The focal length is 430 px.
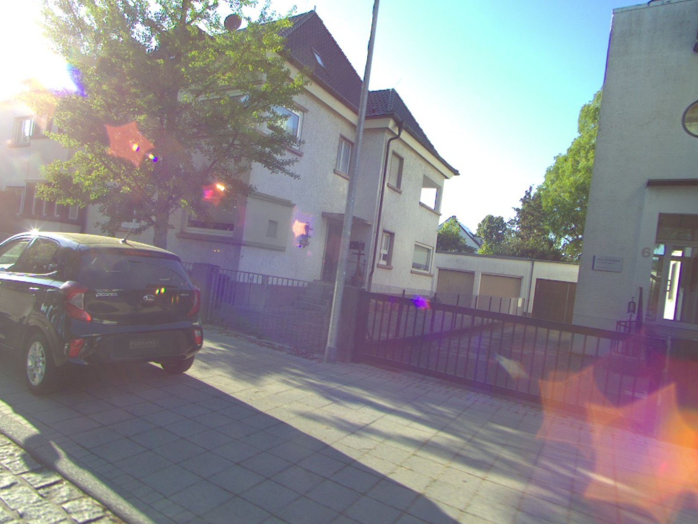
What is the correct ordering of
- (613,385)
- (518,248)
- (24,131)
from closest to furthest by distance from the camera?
(613,385)
(24,131)
(518,248)

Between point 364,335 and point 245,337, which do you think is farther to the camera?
point 245,337

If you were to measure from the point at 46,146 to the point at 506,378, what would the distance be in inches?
725

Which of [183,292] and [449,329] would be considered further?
[449,329]

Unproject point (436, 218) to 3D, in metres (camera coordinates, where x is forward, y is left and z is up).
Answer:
(22.50, -4.55, 2.14)

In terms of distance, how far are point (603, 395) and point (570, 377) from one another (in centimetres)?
112

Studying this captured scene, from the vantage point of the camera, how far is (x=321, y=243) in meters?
15.8

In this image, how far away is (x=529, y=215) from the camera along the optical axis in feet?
102

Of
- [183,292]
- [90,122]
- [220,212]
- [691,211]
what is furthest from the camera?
[220,212]

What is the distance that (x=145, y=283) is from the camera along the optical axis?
4.37 metres

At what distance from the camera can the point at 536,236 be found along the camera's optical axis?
103ft

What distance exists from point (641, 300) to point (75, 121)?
12643 mm

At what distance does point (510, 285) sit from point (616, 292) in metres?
13.0

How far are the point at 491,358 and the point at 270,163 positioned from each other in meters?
6.42

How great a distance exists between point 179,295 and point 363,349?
322cm

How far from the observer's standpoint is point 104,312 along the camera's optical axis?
391cm

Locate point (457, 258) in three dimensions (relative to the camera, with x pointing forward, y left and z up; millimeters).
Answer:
(25515, -6369, 179)

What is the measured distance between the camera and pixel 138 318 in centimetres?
409

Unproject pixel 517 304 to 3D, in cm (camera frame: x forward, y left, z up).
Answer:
(2138, -828, -200)

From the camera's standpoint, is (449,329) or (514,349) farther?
(449,329)

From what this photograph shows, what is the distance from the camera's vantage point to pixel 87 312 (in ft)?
12.8

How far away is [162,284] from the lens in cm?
450

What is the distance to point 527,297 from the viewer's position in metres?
23.4
